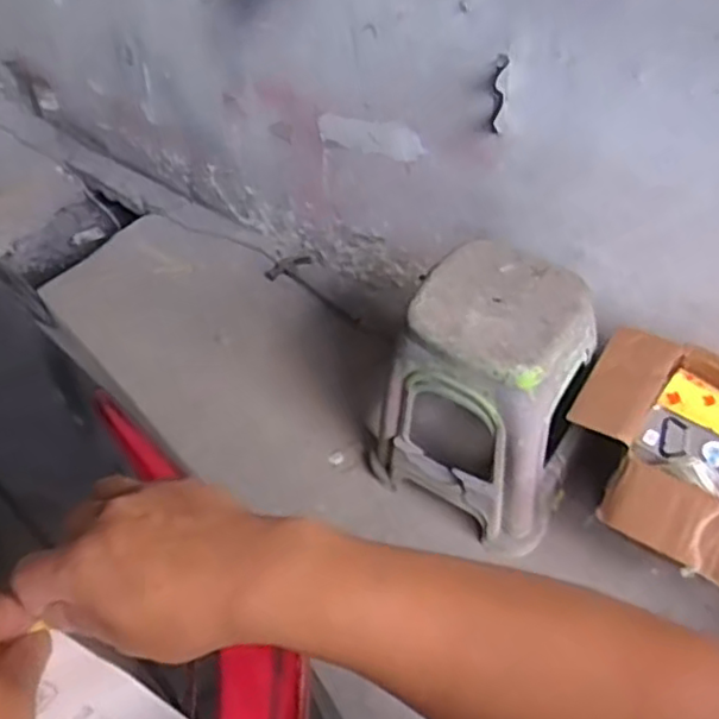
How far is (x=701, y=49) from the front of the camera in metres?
1.195

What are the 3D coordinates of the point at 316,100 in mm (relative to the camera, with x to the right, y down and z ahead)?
(-106, -642, 1839)

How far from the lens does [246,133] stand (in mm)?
2074

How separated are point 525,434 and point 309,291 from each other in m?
1.023

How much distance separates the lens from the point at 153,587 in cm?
32.8

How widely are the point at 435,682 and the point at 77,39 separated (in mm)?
2523

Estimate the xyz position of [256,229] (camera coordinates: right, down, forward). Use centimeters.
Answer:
(-31.8, -40.0, 230.8)

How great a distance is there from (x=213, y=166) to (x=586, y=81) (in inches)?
48.70

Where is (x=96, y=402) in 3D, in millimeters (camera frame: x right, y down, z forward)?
(-246, 39, 711)

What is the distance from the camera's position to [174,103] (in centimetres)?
222.6

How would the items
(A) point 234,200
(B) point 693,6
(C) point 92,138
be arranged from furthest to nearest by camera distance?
(C) point 92,138 → (A) point 234,200 → (B) point 693,6

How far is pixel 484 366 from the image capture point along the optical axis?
128.1cm

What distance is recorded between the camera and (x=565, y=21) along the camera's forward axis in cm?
131.0

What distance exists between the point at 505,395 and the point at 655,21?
0.667 metres

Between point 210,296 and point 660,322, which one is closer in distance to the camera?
point 660,322

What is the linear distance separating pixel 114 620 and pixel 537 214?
4.728 feet

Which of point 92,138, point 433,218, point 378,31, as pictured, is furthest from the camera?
point 92,138

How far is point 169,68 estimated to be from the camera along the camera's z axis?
2.131 m

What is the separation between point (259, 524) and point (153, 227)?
205.5 cm

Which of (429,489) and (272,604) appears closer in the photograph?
(272,604)

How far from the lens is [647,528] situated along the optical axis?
4.343 ft

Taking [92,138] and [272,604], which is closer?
[272,604]

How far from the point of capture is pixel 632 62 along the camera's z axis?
1289 mm
